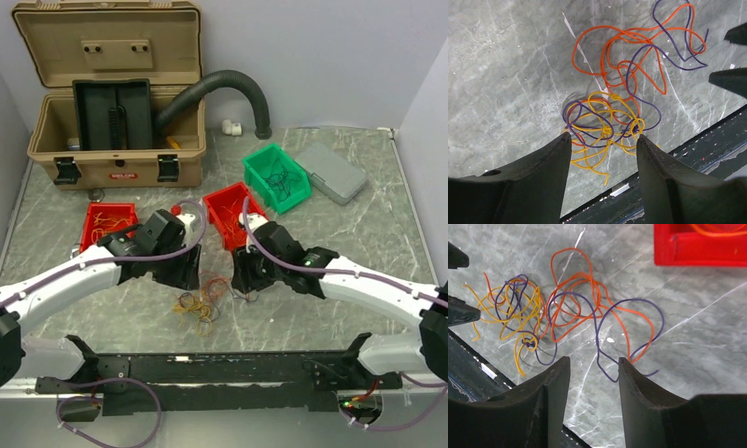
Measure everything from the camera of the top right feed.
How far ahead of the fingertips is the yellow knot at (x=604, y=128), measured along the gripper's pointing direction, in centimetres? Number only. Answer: 5.4
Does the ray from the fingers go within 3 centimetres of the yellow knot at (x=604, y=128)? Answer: no
